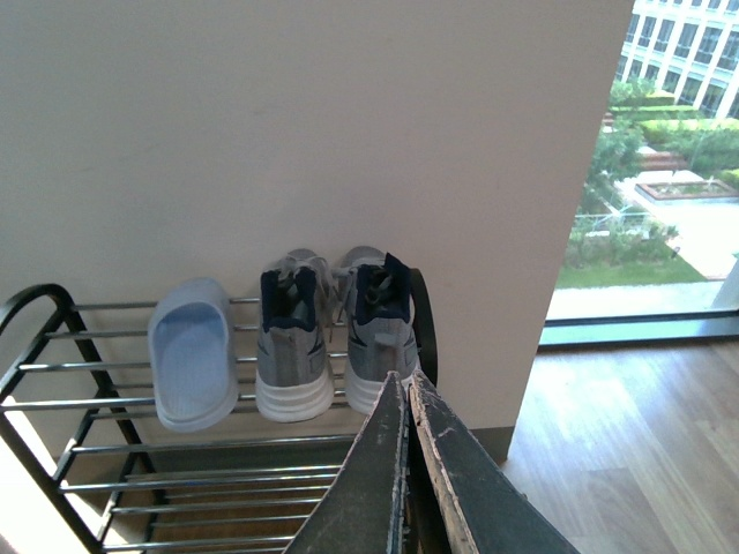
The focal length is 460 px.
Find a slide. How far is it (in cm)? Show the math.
Position in the image: (193, 364)
Edge pixels: (148, 358), (235, 352)
Apparent size = √((235 − 148)² + (358 − 352)²) = 87 px
True size ≈ 9.2 cm
Depth = focal length × true size ÷ apparent size = 460 × 9.2 ÷ 87 = 48.6 cm
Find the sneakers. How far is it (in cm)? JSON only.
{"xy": [291, 347], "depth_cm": 42.7}
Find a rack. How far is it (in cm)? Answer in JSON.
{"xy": [69, 347], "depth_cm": 63.5}
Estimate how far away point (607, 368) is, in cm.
125.6
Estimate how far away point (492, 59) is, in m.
0.49
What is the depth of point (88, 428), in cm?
65.7
